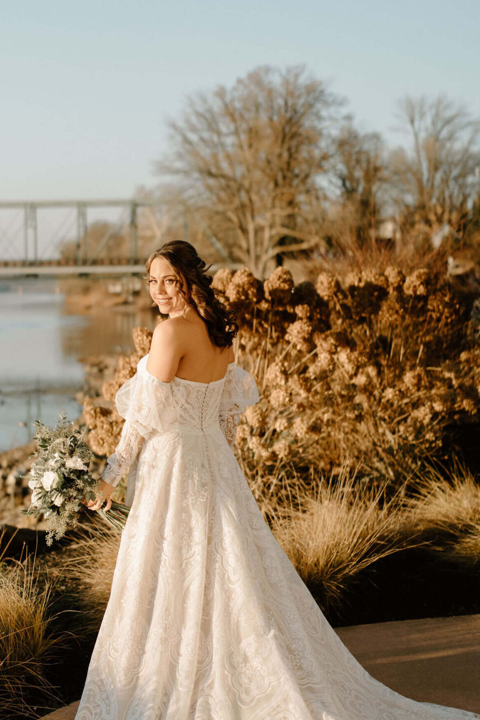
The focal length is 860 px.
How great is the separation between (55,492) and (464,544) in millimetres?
3098

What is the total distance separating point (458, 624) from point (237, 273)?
291 cm

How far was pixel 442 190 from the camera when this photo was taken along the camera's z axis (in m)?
43.6

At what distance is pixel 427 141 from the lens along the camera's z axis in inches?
1720

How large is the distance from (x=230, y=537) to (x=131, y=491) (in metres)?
0.46

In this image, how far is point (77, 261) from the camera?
4699 centimetres

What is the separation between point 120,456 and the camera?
334 centimetres

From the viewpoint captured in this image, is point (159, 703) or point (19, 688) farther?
point (19, 688)

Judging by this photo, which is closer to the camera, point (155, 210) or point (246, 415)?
point (246, 415)

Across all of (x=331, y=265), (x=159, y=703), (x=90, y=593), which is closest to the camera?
(x=159, y=703)

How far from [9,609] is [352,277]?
397 centimetres

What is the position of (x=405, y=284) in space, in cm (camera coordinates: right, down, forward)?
(129, -59, 689)

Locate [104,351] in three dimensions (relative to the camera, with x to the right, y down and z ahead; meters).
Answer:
(-5.31, -0.33, 33.66)

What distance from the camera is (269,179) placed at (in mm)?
36741

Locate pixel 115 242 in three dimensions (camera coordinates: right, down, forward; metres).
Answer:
(-9.71, -9.19, 66.84)

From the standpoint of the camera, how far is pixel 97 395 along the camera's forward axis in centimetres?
2113

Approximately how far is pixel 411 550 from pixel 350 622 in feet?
3.38

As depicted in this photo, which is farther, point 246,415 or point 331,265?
point 331,265

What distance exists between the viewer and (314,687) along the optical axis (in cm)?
310

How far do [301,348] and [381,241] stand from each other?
222 inches

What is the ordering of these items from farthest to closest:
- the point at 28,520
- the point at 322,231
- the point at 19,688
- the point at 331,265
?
the point at 322,231
the point at 331,265
the point at 28,520
the point at 19,688

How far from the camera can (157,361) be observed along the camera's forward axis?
10.6 feet

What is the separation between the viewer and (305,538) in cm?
531
